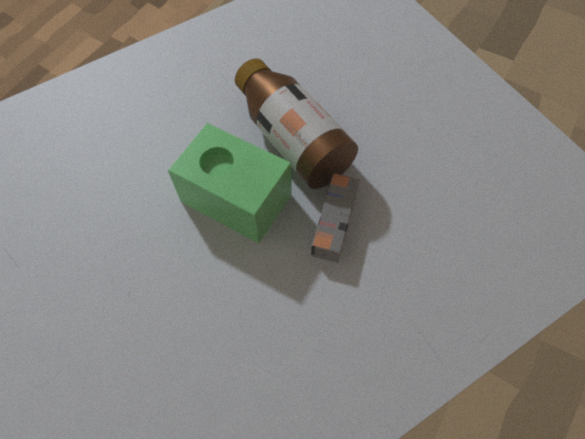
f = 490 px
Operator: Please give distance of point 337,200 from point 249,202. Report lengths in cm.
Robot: 6.9
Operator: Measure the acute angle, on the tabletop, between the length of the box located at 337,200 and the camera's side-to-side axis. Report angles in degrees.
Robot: 74
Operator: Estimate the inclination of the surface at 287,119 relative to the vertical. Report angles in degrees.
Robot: 61
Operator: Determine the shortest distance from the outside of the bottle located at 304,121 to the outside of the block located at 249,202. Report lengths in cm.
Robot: 0.8
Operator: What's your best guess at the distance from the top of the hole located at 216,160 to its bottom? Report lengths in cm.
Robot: 0.8
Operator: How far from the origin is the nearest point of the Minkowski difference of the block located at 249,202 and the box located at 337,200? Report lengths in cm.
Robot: 2.8
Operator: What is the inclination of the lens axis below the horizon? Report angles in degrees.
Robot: 62
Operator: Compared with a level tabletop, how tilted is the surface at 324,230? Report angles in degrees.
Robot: 0
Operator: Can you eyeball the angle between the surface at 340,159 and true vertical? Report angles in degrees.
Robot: 0
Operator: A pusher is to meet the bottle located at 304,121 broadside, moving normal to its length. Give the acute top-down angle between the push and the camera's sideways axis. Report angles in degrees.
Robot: 35
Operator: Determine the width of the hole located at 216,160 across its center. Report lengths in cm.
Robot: 2.4
